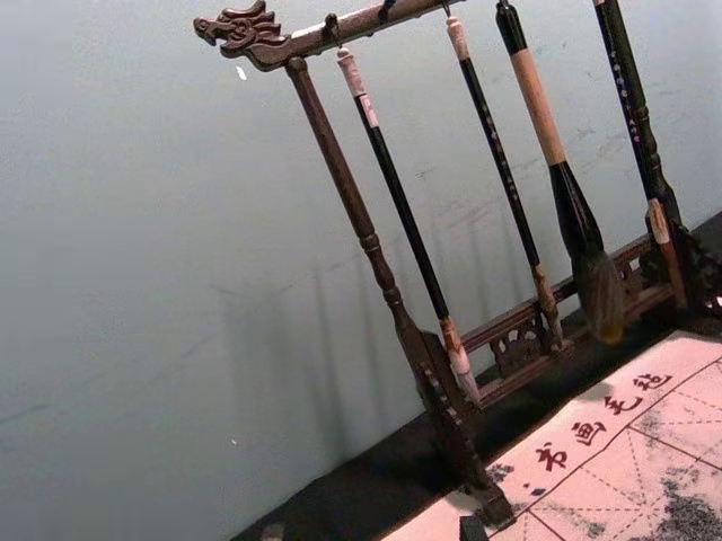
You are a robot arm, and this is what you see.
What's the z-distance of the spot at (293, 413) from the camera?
roughly 39.4 cm

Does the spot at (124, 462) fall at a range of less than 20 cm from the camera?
no

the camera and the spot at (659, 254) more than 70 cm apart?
no

